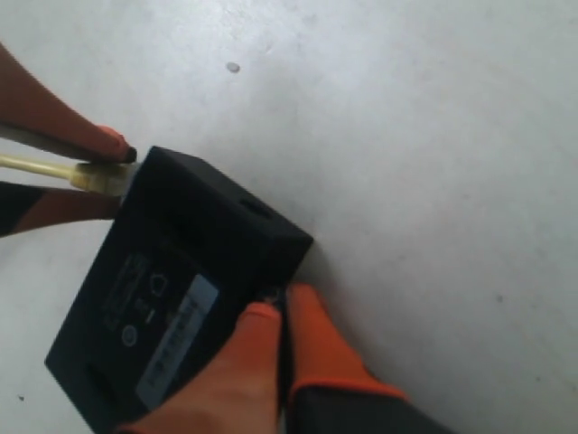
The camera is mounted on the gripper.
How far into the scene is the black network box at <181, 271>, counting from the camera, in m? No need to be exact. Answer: Close to 0.12 m.
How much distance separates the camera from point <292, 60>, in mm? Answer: I'd say 144 mm.
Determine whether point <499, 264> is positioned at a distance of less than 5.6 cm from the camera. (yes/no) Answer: No
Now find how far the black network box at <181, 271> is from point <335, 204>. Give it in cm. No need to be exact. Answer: Somewhere around 5 cm.
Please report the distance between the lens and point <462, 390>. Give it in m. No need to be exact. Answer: The camera is 0.11 m from point <462, 390>.
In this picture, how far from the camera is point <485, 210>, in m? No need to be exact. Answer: Maybe 0.11 m.
